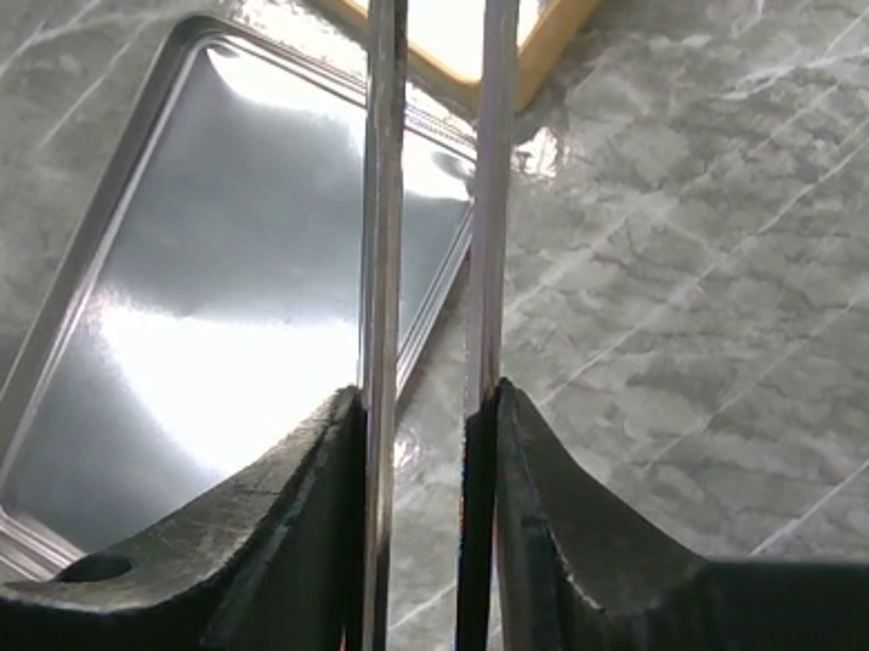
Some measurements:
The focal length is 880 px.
fingertips to the tray near <199, 322>: 16.5cm
